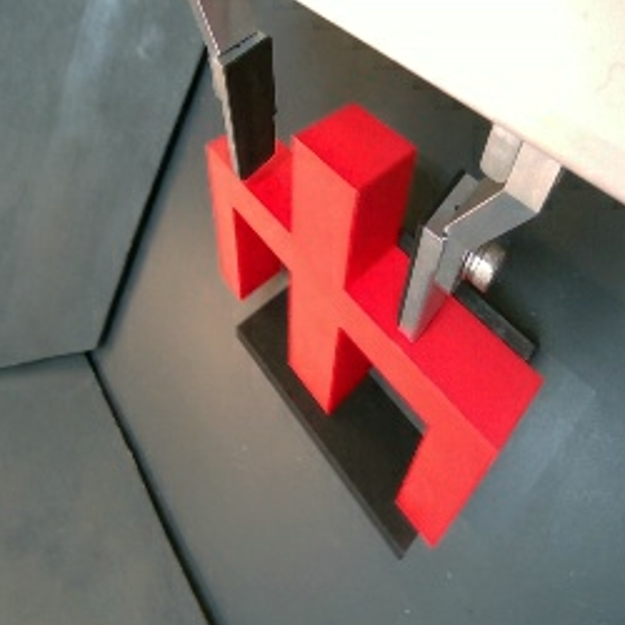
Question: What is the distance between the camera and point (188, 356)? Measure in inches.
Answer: Estimated at 11.5 inches.

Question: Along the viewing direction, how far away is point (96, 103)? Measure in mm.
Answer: I'd say 287 millimetres.

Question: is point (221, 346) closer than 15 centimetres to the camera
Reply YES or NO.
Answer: NO

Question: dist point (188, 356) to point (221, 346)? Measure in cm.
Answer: The distance is about 3.4 centimetres.

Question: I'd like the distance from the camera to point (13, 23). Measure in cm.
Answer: I'd say 26.9 centimetres.

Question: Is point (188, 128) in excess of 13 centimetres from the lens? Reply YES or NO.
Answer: YES

